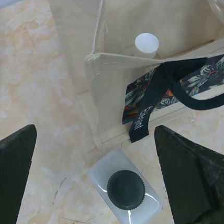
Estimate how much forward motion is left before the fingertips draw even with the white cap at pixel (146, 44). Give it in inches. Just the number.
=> 5.4
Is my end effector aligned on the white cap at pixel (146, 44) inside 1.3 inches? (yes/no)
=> no
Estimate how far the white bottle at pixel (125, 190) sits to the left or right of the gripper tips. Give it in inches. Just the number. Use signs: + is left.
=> -1.1
